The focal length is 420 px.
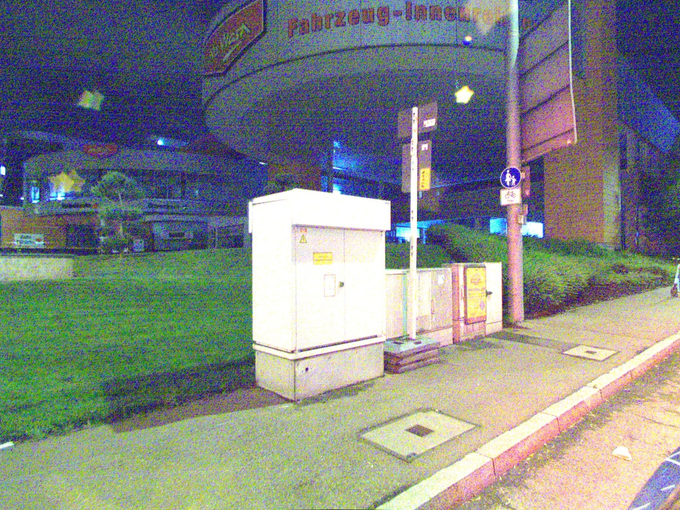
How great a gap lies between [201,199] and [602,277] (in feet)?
146

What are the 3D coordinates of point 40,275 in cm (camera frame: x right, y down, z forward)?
(-497, 33, 701)

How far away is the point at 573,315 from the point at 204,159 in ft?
157

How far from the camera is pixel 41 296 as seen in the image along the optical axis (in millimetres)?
5719

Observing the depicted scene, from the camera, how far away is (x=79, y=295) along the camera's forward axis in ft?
19.8

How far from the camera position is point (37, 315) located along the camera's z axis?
5161mm

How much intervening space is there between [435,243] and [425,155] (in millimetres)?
11321

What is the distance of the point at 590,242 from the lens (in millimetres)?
22014

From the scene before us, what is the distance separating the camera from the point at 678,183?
28.7 meters

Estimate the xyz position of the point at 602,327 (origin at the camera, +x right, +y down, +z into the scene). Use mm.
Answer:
(4743, 1255, 7635)

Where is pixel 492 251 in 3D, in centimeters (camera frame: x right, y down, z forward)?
(423, -10, 1172)

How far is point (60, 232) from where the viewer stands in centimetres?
5607

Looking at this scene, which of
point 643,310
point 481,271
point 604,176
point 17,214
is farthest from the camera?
point 17,214

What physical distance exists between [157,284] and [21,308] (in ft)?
7.89

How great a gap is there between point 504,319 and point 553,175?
2119 centimetres

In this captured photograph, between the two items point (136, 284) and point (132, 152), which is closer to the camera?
point (136, 284)

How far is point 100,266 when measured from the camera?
10539 millimetres

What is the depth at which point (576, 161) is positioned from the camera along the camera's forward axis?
2483cm

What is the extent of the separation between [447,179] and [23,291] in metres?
55.4

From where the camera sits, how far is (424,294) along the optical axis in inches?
232

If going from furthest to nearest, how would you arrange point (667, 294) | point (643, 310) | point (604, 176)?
point (604, 176) → point (667, 294) → point (643, 310)

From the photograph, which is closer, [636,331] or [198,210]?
[636,331]
